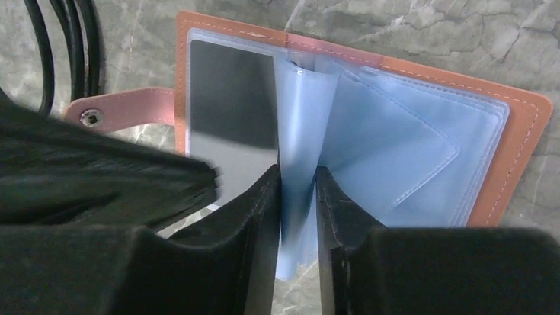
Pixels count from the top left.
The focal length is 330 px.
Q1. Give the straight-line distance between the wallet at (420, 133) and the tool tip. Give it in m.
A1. 0.055 meters

